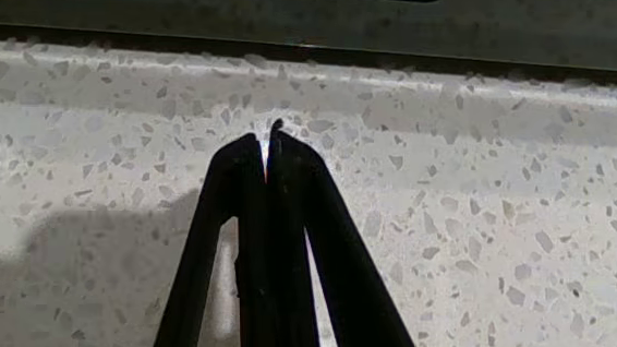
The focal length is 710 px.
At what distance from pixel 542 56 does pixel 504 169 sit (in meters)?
0.03

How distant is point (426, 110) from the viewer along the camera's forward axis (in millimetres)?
207

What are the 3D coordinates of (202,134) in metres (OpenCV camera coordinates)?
(-0.030, -0.011, 0.194)

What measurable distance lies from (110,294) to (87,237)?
16 millimetres

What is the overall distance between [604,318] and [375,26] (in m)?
0.10

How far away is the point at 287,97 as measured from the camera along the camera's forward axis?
0.20m

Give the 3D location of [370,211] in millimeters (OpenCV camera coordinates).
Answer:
(16, 10, 196)

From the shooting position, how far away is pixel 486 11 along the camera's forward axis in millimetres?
172

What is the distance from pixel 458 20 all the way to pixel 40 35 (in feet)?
0.37

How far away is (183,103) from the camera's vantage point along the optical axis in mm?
196

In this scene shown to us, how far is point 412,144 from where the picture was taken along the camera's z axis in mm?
204

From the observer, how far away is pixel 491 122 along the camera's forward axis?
20.9cm

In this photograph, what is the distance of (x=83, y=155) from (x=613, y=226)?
0.479ft

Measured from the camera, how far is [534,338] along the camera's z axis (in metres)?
0.19

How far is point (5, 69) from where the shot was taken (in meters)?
0.19

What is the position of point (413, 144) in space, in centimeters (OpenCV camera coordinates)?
(2.8, -0.8, 20.4)

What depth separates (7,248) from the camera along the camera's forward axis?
177mm
